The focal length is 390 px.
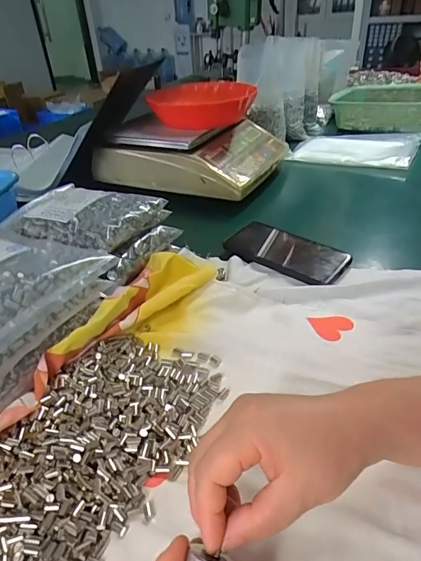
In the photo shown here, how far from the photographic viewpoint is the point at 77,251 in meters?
0.40

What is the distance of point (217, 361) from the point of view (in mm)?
392

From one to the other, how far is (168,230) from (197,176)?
0.20m

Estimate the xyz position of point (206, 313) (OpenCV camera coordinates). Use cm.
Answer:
(-0.4, 3.8, 45.0)

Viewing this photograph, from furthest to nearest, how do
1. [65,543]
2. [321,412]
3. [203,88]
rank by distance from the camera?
[203,88] → [65,543] → [321,412]

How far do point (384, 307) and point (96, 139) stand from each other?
1.932ft

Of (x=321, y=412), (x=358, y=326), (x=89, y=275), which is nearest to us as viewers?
(x=321, y=412)

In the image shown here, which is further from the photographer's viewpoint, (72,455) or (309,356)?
(309,356)

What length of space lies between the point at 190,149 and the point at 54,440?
1.650 ft

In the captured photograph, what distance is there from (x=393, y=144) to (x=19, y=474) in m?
0.88

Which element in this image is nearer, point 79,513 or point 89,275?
point 79,513

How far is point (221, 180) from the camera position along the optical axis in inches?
26.39

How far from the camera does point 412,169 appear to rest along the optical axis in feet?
2.52

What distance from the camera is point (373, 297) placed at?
456 mm

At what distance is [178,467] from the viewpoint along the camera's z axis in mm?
302

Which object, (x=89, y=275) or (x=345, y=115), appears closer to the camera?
(x=89, y=275)

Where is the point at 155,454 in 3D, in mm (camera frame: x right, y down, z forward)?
(-43, 136, 308)

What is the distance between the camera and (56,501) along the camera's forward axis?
0.906 feet

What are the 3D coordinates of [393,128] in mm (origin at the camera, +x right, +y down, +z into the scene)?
(431, -359, 930)

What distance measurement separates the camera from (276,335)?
411mm

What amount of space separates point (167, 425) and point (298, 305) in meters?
0.21

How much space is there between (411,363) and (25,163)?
84.0cm

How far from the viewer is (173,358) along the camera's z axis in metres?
0.40
